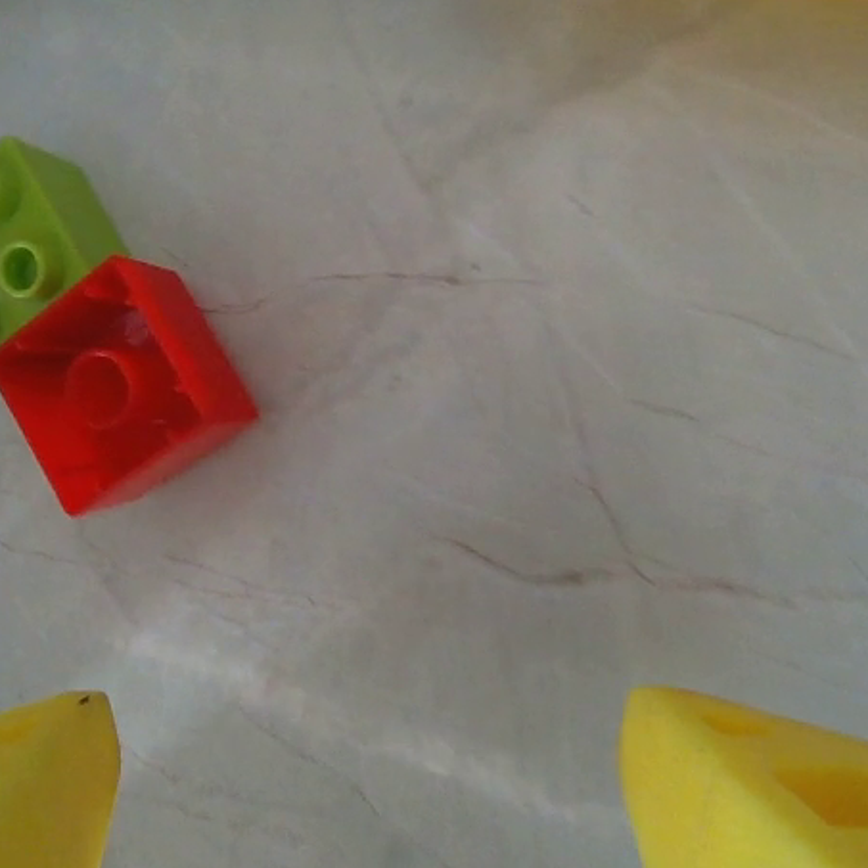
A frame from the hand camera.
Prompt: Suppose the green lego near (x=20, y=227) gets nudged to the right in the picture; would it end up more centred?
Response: Yes

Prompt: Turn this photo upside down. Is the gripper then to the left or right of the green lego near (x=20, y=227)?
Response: Left

